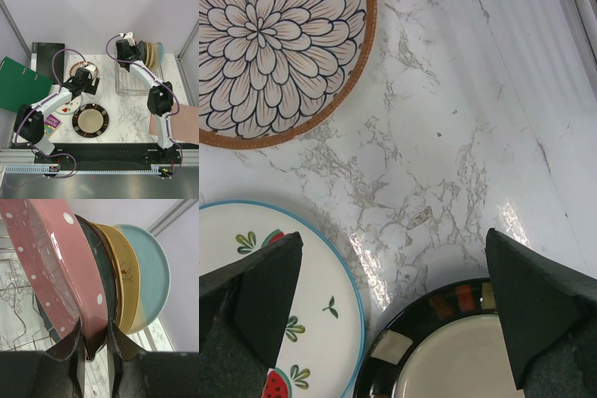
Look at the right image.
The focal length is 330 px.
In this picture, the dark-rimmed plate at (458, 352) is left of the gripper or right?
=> Right
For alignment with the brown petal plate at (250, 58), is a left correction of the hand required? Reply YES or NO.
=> YES
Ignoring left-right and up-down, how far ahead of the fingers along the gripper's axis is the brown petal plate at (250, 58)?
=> 18.1 centimeters
